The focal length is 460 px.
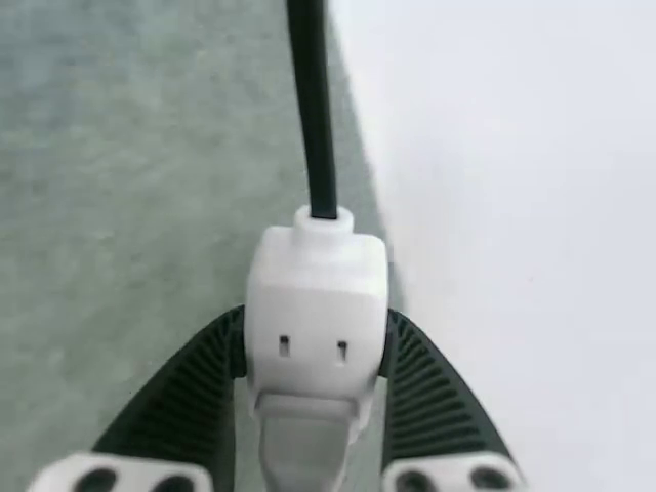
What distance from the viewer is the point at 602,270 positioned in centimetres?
32.1

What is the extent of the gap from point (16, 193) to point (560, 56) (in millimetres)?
304

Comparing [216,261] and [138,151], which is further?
[216,261]

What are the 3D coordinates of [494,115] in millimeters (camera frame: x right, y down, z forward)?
(108, -90, 318)

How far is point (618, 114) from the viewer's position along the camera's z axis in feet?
0.929

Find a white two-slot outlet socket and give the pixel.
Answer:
[316, 271]

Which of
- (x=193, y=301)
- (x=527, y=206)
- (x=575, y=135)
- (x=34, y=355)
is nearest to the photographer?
(x=34, y=355)

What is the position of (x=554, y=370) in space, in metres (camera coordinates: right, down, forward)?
(0.174, 0.100, 0.373)

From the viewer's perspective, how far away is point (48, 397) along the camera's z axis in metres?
0.206

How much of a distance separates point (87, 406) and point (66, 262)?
0.068m

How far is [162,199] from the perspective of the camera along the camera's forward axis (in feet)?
0.795

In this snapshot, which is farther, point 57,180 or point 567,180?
point 567,180

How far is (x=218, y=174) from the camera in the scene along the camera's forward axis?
0.265m

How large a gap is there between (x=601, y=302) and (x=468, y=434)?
293mm

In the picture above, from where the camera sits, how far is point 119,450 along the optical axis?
3.06 inches

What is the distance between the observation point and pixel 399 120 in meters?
0.366

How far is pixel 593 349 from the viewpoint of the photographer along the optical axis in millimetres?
348

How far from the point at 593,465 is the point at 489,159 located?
27.0 cm
